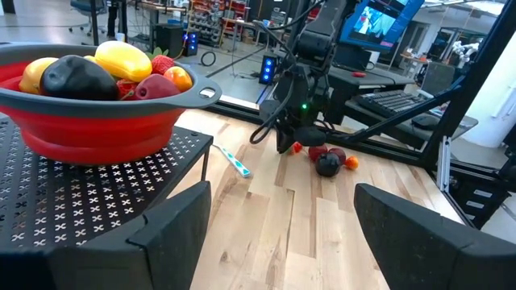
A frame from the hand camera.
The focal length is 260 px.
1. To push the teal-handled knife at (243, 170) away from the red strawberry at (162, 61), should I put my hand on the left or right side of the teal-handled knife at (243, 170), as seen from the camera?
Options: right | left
left
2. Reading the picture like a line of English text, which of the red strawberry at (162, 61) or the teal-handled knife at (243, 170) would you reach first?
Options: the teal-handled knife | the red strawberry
the red strawberry
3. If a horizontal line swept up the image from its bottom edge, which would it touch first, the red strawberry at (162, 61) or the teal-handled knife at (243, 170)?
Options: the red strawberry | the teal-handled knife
the teal-handled knife
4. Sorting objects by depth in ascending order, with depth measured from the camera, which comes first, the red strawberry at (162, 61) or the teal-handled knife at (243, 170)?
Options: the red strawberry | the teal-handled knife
the red strawberry
